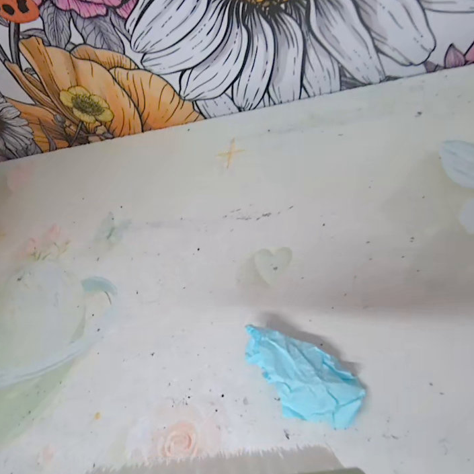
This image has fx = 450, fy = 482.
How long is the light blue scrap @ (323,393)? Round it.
about 3 in
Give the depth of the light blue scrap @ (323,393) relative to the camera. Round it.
about 12 in
